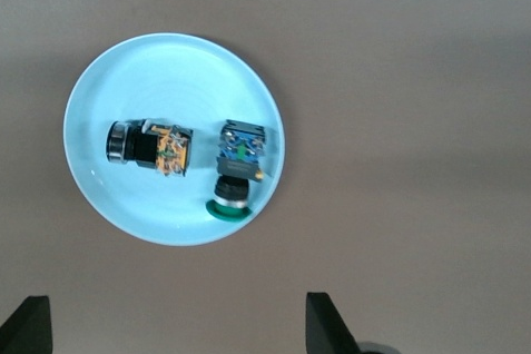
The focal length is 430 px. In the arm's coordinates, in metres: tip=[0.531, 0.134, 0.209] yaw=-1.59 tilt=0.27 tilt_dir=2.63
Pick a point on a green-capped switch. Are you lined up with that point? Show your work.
Green-capped switch: at (237, 168)
Spot straight below the gripper: (225, 142)
Offset right in the picture ≈ 0.009 m
Offset up in the picture ≈ -0.022 m
Picture right, in the arm's axes = (cos(yaw), sin(yaw)) = (cos(-1.59), sin(-1.59)) = (-0.019, -1.000)
Picture up, in the arm's axes = (-sin(yaw), cos(yaw)) = (1.000, -0.019)
Move = offset right × picture right + offset up × picture up = 0.009 × (-0.019, -1.000) + (-0.022) × (1.000, -0.019) = (-0.022, -0.009) m
Goal = tip + move = (0.531, 0.134) + (-0.022, -0.009) = (0.509, 0.125) m
Distance to move = √((-0.022)² + (-0.009)²) = 0.024 m
Lined up (within 0.02 m)? 0.024 ≥ 0.02, so no
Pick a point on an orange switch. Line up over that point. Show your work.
Orange switch: at (148, 147)
Spot straight below the gripper: (225, 142)
Offset right in the picture ≈ -0.062 m
Offset up in the picture ≈ -0.005 m
Picture right, in the arm's axes = (cos(yaw), sin(yaw)) = (cos(-1.59), sin(-1.59)) = (-0.019, -1.000)
Picture up, in the arm's axes = (-sin(yaw), cos(yaw)) = (1.000, -0.019)
Move = offset right × picture right + offset up × picture up = -0.062 × (-0.019, -1.000) + (-0.005) × (1.000, -0.019) = (-0.004, 0.062) m
Goal = tip + move = (0.531, 0.134) + (-0.004, 0.062) = (0.527, 0.196) m
Distance to move = √((-0.004)² + 0.062²) = 0.062 m
Lined up already (within 0.02 m)? 0.062 ≥ 0.02, so no
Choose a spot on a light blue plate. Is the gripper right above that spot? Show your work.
Light blue plate: at (171, 68)
Spot straight below the gripper: (225, 142)
Offset right in the picture ≈ -0.046 m
Offset up in the picture ≈ 0.054 m
Picture right, in the arm's axes = (cos(yaw), sin(yaw)) = (cos(-1.59), sin(-1.59)) = (-0.019, -1.000)
Picture up, in the arm's axes = (-sin(yaw), cos(yaw)) = (1.000, -0.019)
Move = offset right × picture right + offset up × picture up = -0.046 × (-0.019, -1.000) + 0.054 × (1.000, -0.019) = (0.055, 0.045) m
Goal = tip + move = (0.531, 0.134) + (0.055, 0.045) = (0.586, 0.179) m
Distance to move = √(0.055² + 0.045²) = 0.071 m
Lined up (within 0.02 m)? 0.071 ≥ 0.02, so no
